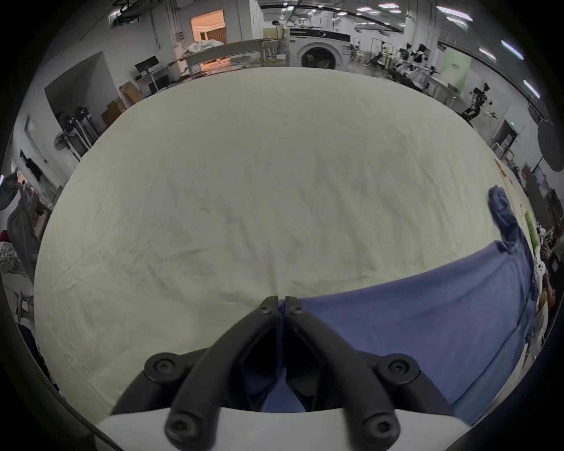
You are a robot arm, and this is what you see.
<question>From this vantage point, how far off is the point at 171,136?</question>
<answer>The camera is 9.4 in from the point at 171,136.</answer>
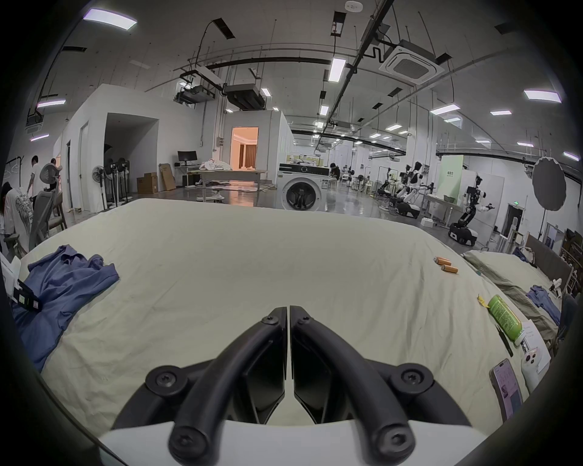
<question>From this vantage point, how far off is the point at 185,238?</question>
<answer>The camera is 19.7 in from the point at 185,238.</answer>
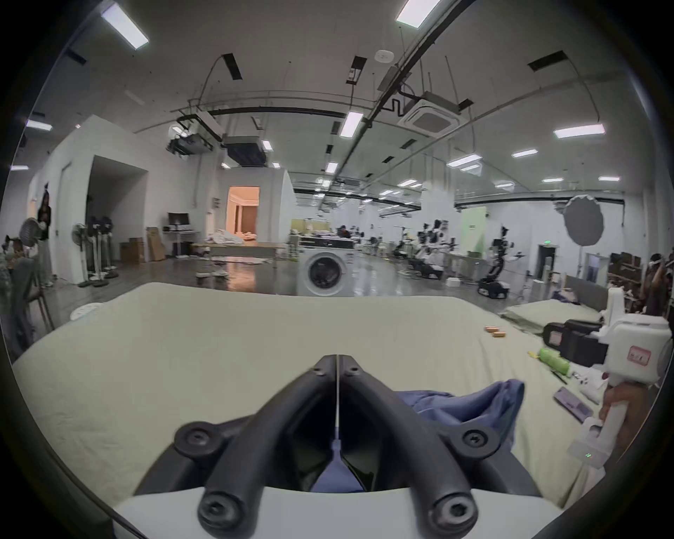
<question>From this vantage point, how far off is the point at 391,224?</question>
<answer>The camera is 314.6 in from the point at 391,224.</answer>
